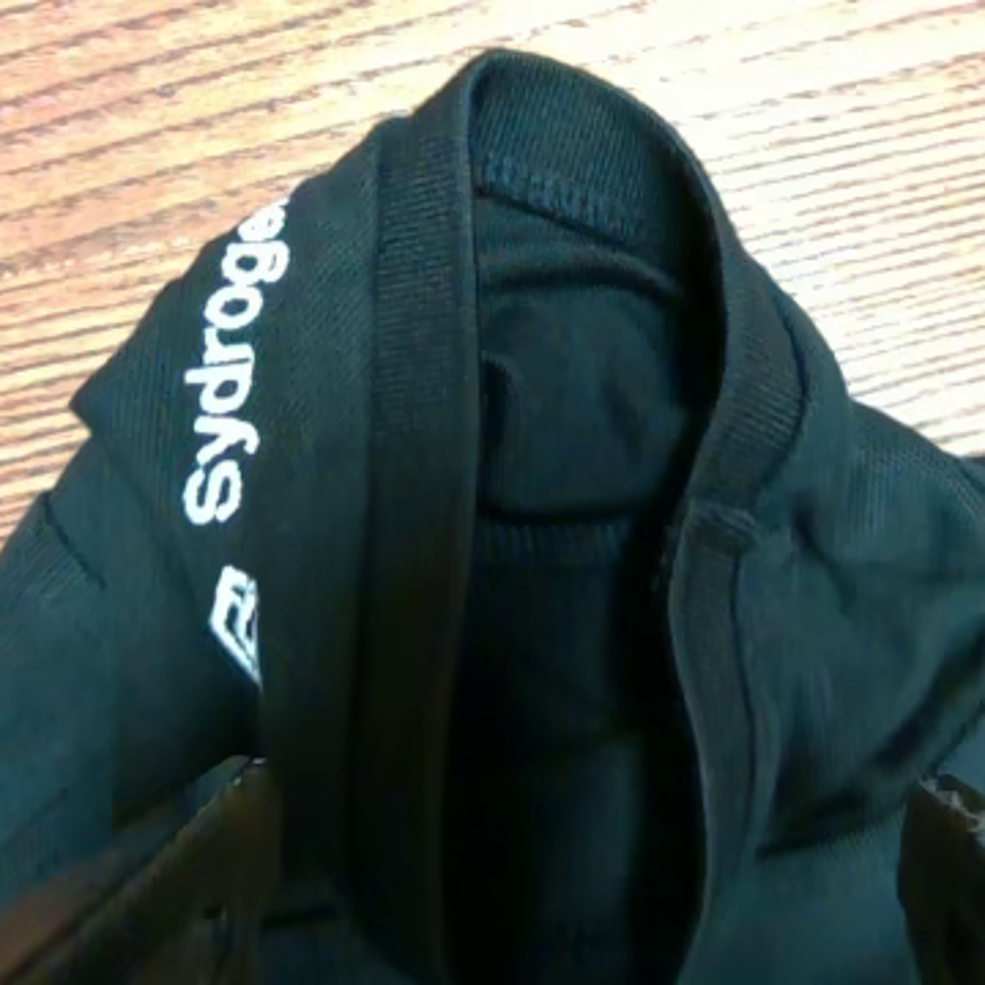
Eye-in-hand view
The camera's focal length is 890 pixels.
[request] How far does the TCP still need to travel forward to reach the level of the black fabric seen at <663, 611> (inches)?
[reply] 1.0 in.
